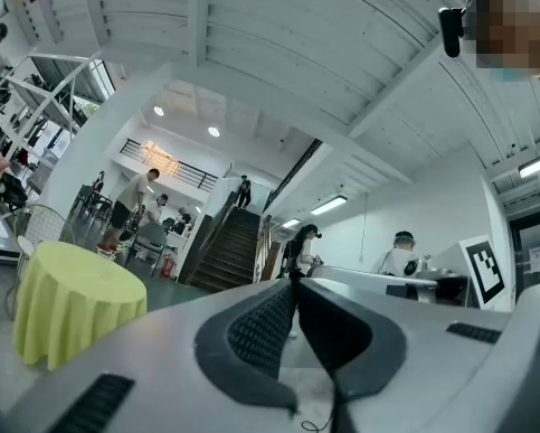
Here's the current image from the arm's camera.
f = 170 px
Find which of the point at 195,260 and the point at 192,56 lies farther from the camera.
The point at 195,260.
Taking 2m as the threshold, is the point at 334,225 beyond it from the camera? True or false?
True.
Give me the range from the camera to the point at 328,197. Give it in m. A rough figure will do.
3.6m.
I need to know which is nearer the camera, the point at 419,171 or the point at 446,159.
The point at 446,159.
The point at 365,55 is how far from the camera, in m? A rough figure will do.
0.9m.
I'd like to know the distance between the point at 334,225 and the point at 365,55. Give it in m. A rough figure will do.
3.3m.
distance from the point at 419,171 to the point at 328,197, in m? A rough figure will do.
2.0m.
